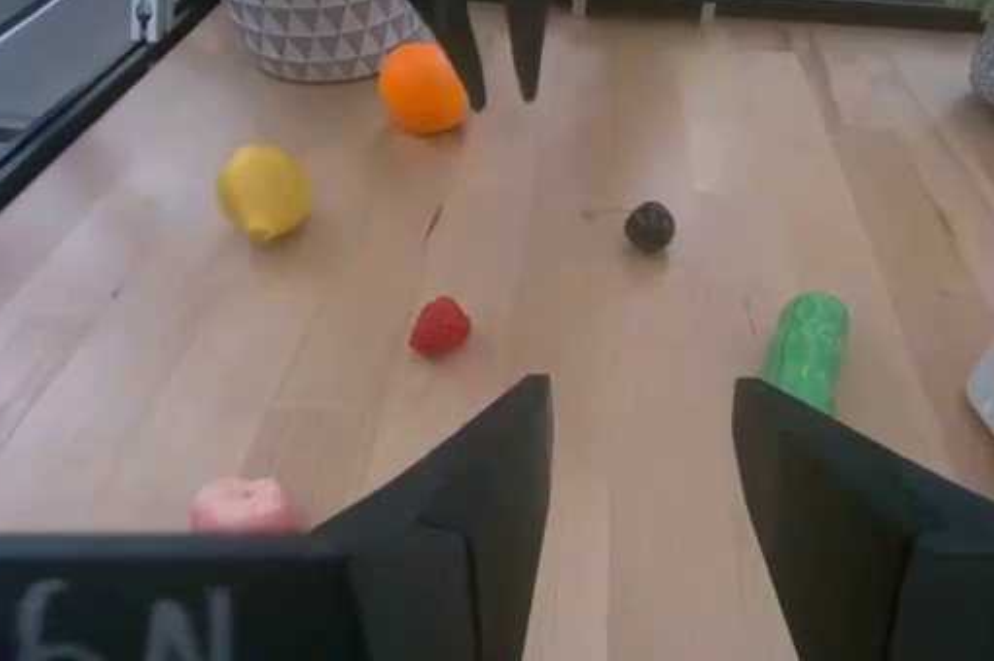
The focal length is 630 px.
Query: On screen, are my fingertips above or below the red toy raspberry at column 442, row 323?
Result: below
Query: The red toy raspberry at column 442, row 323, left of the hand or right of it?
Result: left
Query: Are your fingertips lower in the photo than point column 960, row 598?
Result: no
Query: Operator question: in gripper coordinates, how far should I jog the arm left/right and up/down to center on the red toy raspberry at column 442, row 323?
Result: left 3 inches, then down 2 inches
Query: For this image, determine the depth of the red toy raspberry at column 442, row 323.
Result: 11 inches
